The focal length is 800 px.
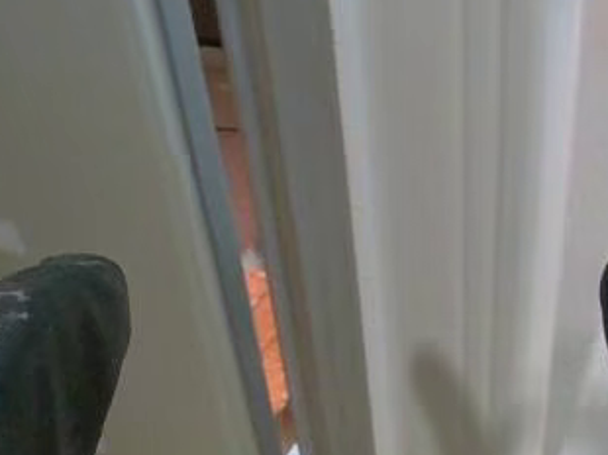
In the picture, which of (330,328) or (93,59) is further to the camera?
(330,328)

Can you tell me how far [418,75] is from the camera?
20.9 centimetres

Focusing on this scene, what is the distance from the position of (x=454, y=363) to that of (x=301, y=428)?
0.377 feet

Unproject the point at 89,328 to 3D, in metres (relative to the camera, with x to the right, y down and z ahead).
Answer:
(-0.023, 0.011, 0.086)

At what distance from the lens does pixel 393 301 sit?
26.9 cm

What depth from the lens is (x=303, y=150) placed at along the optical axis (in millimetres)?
258

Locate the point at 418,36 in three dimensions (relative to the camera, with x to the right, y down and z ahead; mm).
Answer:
(29, -48, 202)

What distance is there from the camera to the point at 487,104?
0.632ft

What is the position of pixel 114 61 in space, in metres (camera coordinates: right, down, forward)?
(-0.061, -0.053, 0.259)

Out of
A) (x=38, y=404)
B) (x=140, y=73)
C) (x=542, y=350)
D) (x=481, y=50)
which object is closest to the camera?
(x=38, y=404)

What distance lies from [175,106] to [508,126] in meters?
0.119

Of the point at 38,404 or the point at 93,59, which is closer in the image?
the point at 38,404

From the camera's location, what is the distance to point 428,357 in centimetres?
26.8

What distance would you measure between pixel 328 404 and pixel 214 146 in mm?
125

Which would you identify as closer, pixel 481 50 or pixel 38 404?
pixel 38 404

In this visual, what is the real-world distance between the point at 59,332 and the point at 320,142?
18.2cm

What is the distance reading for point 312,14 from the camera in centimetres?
22.9

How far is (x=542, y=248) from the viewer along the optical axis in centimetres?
20.2

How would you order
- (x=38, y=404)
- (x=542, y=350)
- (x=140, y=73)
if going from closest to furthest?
(x=38, y=404) < (x=542, y=350) < (x=140, y=73)

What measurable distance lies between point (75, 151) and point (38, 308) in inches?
8.69

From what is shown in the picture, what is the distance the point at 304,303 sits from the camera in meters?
0.302

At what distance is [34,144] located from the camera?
289 mm

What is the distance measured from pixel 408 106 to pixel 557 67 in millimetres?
51
